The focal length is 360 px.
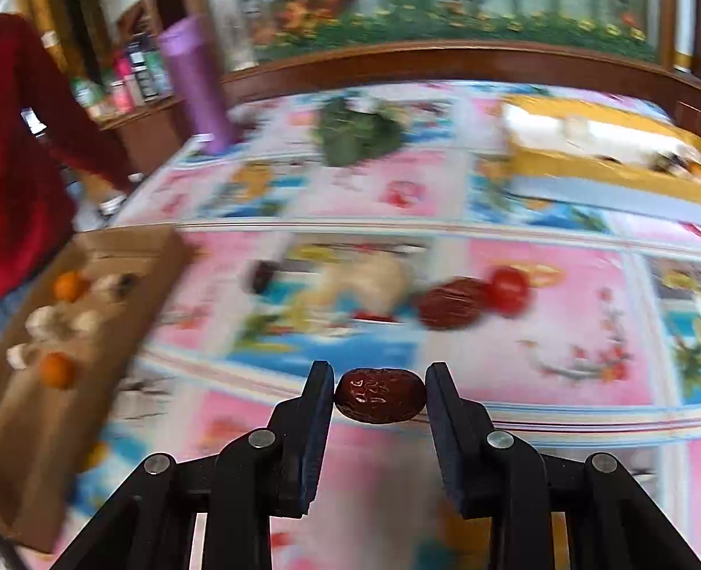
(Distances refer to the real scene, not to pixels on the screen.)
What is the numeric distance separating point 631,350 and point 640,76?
1275 mm

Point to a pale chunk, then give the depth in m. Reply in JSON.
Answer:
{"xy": [376, 275], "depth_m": 0.205}

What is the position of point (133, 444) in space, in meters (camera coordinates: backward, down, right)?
(-0.185, 0.105, -0.146)

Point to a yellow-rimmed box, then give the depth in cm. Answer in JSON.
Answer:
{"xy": [624, 181], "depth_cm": 21.5}

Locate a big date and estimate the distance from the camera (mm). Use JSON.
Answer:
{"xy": [451, 304], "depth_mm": 192}

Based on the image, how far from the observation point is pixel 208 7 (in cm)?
105.0

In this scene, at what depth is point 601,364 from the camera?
162 mm

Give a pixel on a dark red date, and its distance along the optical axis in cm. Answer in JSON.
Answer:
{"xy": [380, 396], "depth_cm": 12.3}

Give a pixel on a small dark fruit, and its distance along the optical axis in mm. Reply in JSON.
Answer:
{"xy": [262, 276], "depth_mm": 252}

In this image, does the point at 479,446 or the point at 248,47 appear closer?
the point at 479,446

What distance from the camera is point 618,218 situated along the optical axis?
237 mm

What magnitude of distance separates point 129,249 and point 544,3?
1.378m

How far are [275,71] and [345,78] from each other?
0.287 m

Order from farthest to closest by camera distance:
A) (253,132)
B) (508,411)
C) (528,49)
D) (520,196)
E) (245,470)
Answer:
1. (528,49)
2. (253,132)
3. (520,196)
4. (508,411)
5. (245,470)

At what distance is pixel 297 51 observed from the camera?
114.2cm

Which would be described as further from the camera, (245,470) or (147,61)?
(147,61)

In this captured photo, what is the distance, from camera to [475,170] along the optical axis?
1.043 feet

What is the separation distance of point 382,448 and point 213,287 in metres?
0.186

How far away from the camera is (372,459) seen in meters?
0.161

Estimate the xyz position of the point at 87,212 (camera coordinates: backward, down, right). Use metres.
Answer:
(-2.563, -0.643, -2.447)

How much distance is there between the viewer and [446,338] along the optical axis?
20.1 cm

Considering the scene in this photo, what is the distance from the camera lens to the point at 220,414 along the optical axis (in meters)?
0.194

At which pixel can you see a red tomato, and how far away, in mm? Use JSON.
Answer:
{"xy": [508, 288], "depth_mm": 187}
